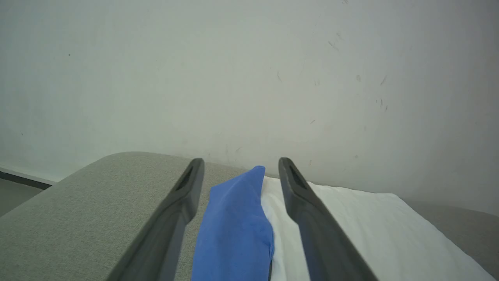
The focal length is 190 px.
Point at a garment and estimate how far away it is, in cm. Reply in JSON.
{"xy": [234, 243], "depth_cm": 24.8}
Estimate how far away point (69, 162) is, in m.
0.734
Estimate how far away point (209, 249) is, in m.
0.230
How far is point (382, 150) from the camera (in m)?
0.545
